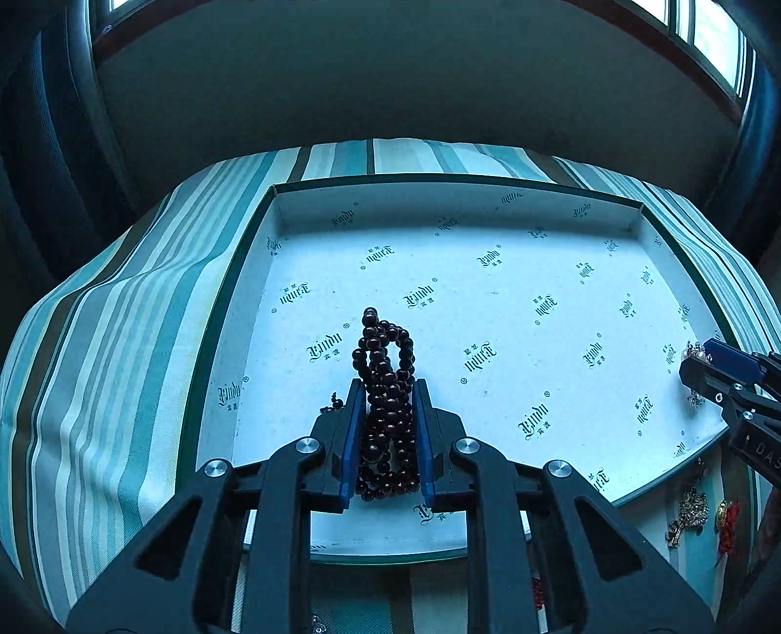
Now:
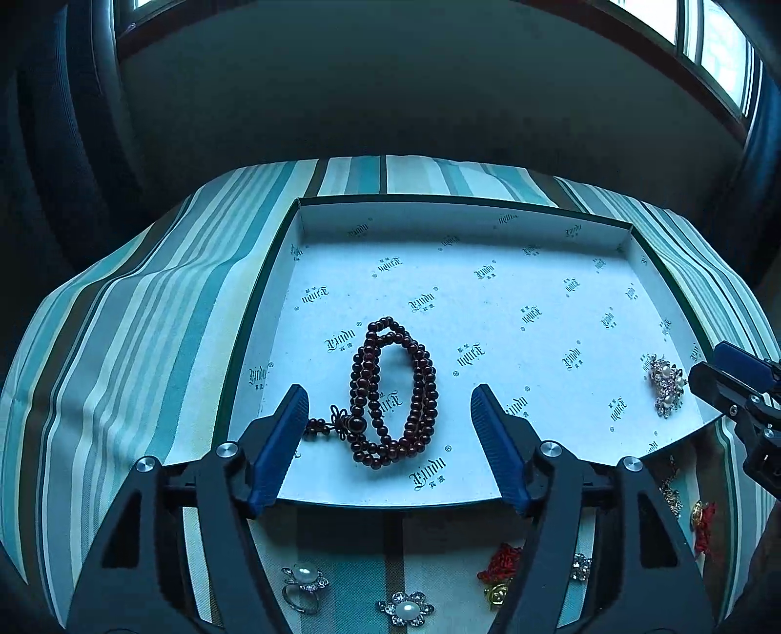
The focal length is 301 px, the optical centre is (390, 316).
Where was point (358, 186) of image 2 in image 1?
[344, 169]
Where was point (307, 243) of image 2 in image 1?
[286, 234]
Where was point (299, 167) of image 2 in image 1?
[281, 155]
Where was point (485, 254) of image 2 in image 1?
[488, 238]
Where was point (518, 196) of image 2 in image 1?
[517, 175]
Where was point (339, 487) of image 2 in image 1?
[333, 524]
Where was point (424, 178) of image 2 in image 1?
[414, 159]
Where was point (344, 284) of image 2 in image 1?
[328, 279]
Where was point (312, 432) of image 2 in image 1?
hidden
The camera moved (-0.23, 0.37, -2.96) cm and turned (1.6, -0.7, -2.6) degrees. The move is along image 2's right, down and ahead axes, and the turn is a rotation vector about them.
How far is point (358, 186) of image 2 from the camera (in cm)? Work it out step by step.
Same point in image 1: (344, 169)
Lens distortion: too large to triangulate
Estimated depth ≈ 33.3 cm
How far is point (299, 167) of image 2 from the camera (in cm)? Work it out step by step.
Same point in image 1: (281, 155)
Lens distortion: too large to triangulate
Estimated depth ≈ 38.1 cm
